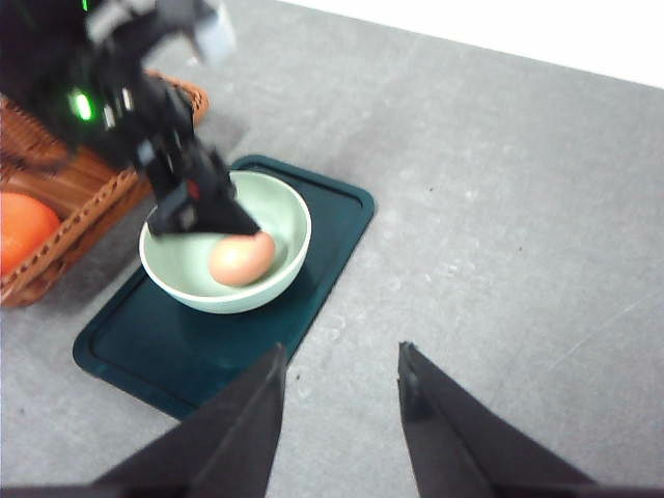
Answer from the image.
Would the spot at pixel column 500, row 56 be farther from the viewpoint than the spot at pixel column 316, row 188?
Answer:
Yes.
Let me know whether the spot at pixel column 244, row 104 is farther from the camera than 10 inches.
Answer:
Yes.
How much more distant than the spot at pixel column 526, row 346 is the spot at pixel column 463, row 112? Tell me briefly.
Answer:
The spot at pixel column 463, row 112 is farther by 7.2 inches.
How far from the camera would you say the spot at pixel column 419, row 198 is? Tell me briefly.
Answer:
Approximately 19.0 inches.
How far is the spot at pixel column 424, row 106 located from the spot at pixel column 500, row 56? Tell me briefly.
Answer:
Best guess: 6.1 inches.
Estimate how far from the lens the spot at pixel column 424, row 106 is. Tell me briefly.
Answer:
Maybe 22.6 inches.
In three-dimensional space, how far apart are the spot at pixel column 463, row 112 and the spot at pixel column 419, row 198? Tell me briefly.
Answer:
6.1 inches
